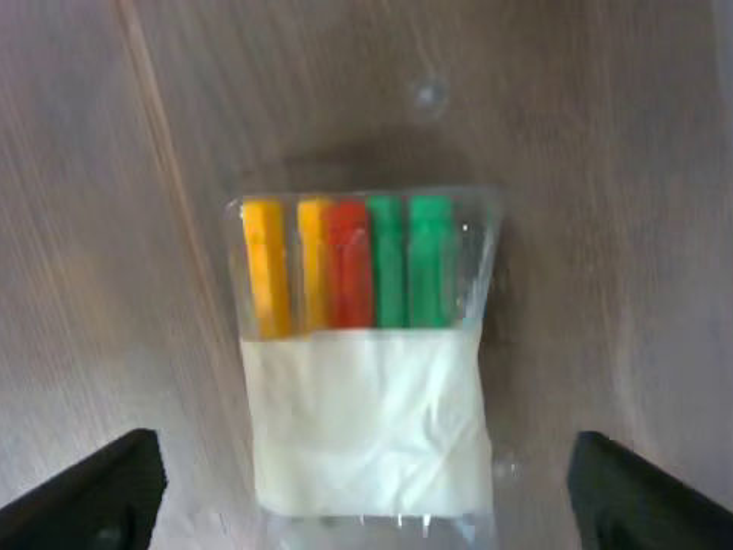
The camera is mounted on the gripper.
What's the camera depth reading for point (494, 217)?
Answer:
Approx. 15.1 centimeters
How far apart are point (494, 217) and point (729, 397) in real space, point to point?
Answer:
Approx. 9.7 centimeters
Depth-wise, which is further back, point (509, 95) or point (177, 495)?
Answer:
Point (177, 495)
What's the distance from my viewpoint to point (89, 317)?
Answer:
Approx. 16.1 centimeters
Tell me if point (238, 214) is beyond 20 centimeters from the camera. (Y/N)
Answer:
N
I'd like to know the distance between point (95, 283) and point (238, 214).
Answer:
Approx. 5.4 centimeters
